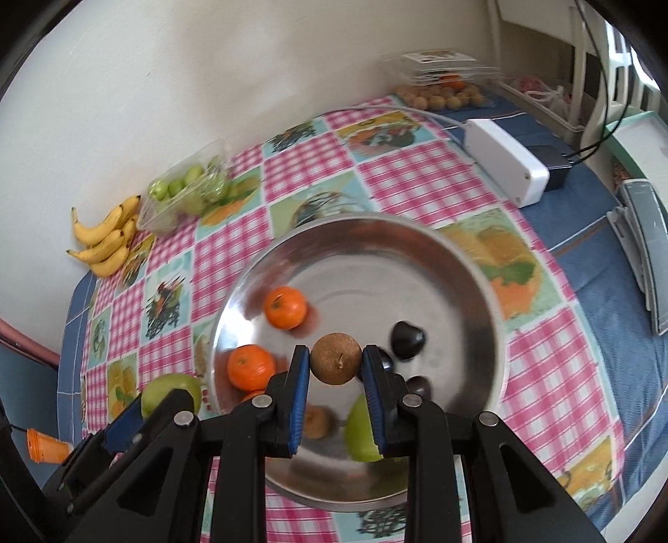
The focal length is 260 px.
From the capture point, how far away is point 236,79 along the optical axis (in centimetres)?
30.6

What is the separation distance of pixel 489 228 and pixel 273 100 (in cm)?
40.1

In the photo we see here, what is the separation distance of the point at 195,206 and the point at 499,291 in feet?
1.328

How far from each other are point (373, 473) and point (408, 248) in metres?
0.181

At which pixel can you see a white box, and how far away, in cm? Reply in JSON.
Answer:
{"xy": [505, 161], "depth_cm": 19.4}

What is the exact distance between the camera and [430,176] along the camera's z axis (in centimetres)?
25.5

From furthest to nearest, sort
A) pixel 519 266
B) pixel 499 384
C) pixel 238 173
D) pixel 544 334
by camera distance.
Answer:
pixel 238 173
pixel 519 266
pixel 544 334
pixel 499 384

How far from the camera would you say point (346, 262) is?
0.235 meters

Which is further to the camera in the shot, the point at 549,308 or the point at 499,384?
the point at 549,308

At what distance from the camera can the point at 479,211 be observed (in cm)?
21.8

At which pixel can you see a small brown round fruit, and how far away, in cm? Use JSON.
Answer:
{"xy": [336, 358], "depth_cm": 11.5}

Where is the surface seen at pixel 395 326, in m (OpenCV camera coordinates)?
(0.046, 0.029, 0.182)

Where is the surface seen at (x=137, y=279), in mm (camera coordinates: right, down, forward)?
(-344, -14, 358)

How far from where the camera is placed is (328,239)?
23.4cm

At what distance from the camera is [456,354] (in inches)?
6.71

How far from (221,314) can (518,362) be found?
254 millimetres

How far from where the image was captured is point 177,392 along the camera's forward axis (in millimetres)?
121

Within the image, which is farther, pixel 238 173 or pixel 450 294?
pixel 238 173

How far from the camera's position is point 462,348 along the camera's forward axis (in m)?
0.169

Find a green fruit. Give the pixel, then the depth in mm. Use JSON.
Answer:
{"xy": [360, 435], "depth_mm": 143}
